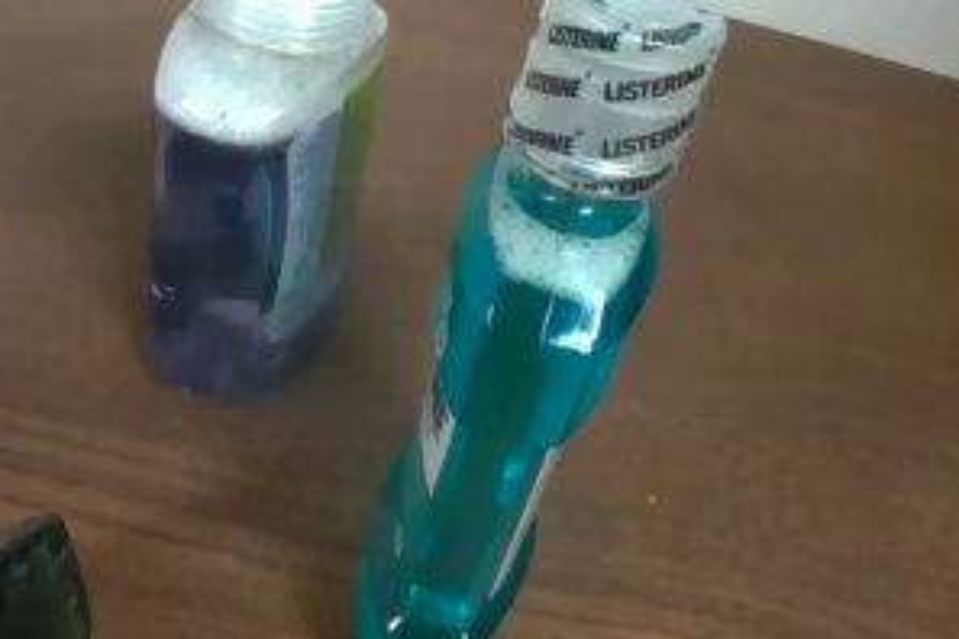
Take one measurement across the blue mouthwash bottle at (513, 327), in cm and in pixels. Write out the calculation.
True size ≈ 3.6 cm
Opposite edges: (436, 306), (617, 357)
Apparent size = sqrt((617 - 436)^2 + (357 - 306)^2) = 188 px
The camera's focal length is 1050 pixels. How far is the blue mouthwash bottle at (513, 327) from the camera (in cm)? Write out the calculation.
Depth = focal length * true size / apparent size = 1050 * 3.6 / 188 = 20.1 cm
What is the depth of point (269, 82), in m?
0.257
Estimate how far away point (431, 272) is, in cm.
37.6
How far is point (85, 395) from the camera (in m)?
0.293
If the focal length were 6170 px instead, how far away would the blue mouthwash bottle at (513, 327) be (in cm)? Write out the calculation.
Depth = focal length * true size / apparent size = 6170 * 3.6 / 188 = 118.1 cm
